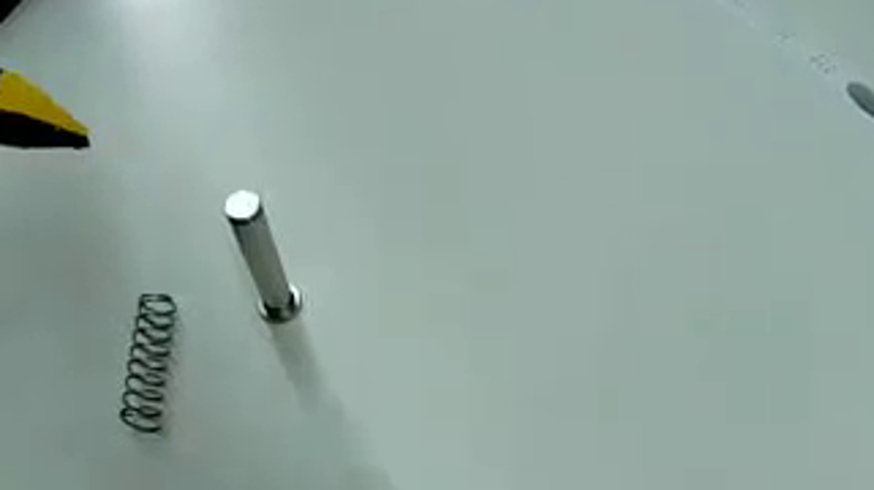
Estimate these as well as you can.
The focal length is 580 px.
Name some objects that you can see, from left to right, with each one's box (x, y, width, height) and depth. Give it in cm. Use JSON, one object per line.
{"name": "metal spring", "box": [120, 294, 60, 139], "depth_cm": 20.5}
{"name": "silver metal pin", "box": [223, 191, 79, 133], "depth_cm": 20.2}

